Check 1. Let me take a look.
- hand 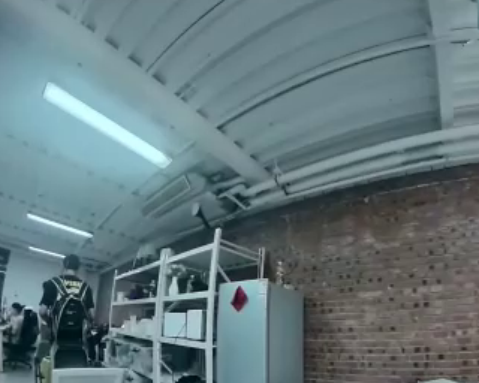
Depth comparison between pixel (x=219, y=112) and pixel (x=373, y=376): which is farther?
pixel (x=219, y=112)
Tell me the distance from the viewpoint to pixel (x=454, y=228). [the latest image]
roughly 3.8 feet
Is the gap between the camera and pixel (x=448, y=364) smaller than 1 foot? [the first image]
no
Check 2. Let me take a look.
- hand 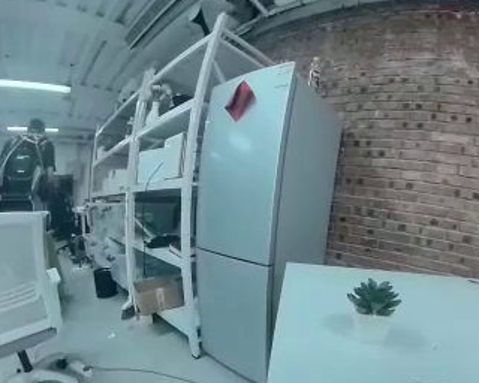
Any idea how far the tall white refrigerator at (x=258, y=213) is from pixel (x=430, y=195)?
roughly 2.8 feet
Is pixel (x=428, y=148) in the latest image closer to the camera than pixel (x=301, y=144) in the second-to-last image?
yes
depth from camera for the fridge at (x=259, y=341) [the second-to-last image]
roughly 4.2 feet
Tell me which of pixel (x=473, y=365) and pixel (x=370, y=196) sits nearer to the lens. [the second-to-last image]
pixel (x=473, y=365)
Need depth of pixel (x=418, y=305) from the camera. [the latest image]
roughly 1.0 feet
